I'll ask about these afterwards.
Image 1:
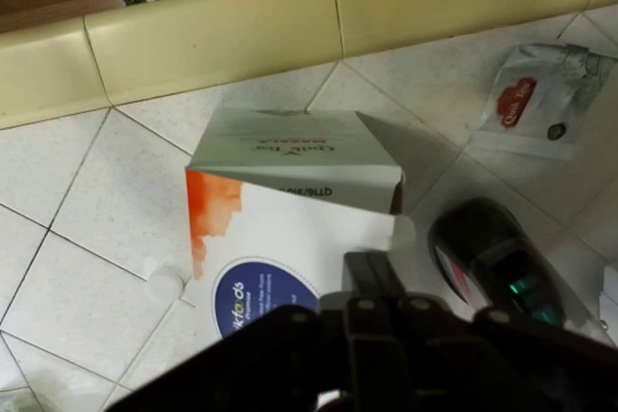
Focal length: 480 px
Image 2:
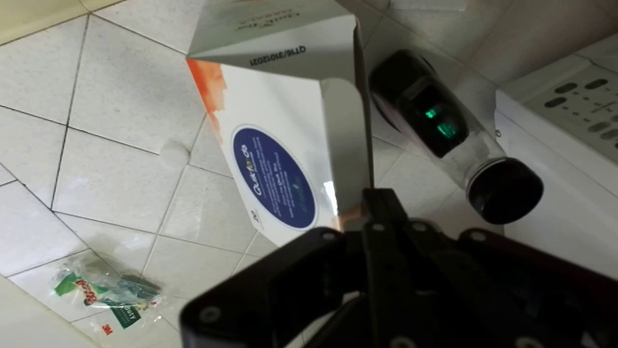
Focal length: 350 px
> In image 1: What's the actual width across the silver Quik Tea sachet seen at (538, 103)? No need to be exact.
6 cm
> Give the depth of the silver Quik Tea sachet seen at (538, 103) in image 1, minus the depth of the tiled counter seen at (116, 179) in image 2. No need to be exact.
-5 cm
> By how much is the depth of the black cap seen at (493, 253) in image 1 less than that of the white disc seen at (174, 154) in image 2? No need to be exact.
8 cm
